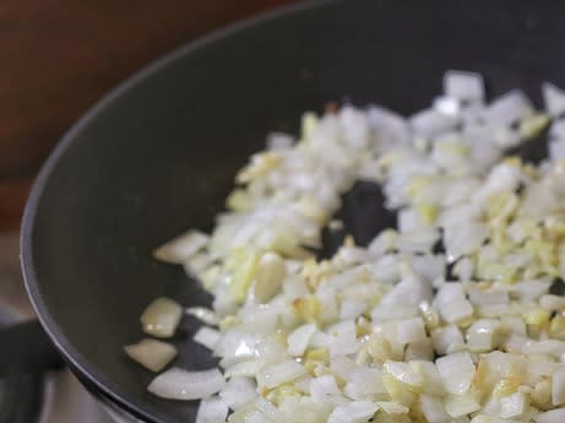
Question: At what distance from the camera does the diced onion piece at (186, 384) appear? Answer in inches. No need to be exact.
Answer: 19 in

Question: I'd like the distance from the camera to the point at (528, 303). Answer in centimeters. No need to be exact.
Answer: 49 cm

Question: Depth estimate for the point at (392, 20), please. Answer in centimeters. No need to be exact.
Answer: 58 cm

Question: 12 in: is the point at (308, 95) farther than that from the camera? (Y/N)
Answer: Y

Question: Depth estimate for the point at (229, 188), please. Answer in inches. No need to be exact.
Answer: 22 in

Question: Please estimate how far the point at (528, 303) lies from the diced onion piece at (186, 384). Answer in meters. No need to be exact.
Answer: 0.11 m

